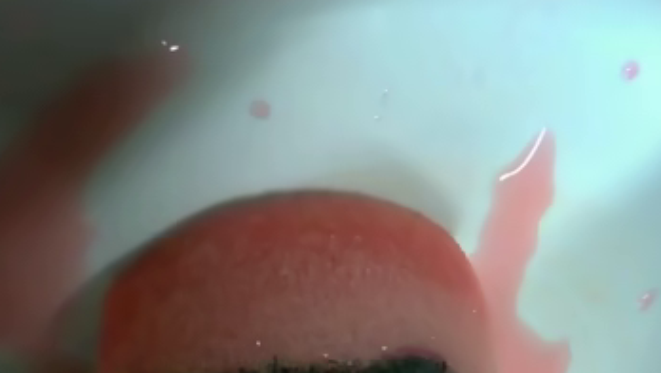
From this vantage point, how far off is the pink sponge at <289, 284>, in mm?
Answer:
~77 mm
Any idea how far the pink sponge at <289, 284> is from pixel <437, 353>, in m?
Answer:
~0.022 m
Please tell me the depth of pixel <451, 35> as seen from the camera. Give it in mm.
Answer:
~75 mm
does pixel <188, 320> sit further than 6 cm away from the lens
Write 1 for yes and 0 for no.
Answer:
1
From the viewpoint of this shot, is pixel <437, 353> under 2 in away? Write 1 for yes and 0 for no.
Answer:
0
